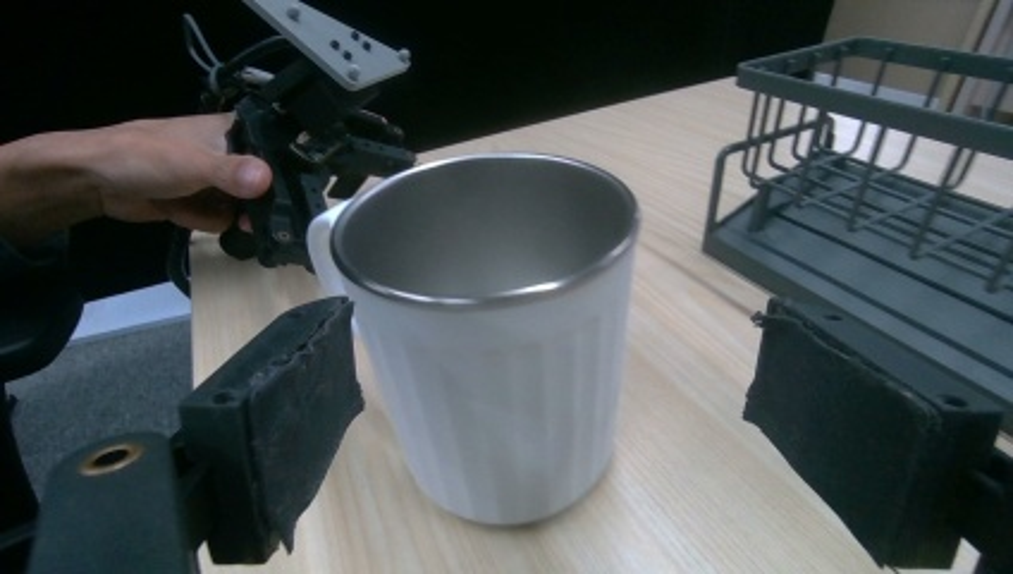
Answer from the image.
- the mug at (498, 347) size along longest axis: 12.7 centimetres
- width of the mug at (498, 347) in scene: 8.0 centimetres
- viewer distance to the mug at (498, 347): 12.7 centimetres
